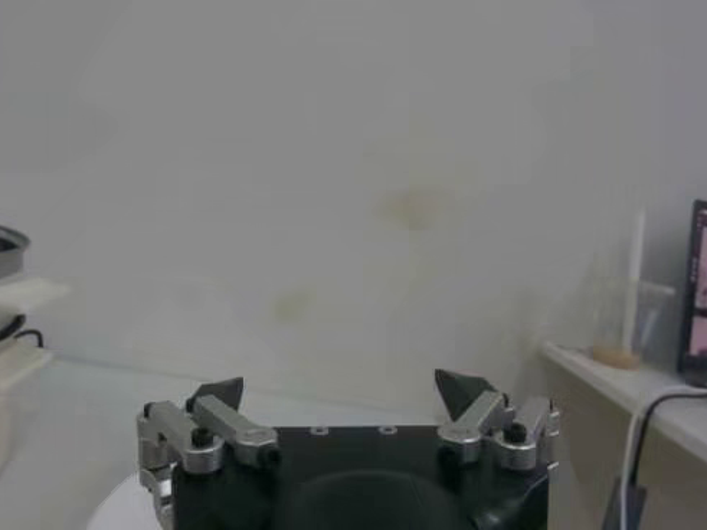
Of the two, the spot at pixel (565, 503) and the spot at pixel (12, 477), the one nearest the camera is the spot at pixel (12, 477).
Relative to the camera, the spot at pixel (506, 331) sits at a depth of 75.3 centimetres.
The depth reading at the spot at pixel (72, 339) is 68.3 centimetres.
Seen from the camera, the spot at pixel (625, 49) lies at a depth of 71.1 centimetres.
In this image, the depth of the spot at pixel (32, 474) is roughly 42.9 centimetres.
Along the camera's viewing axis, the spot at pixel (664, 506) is 57.9 centimetres out.
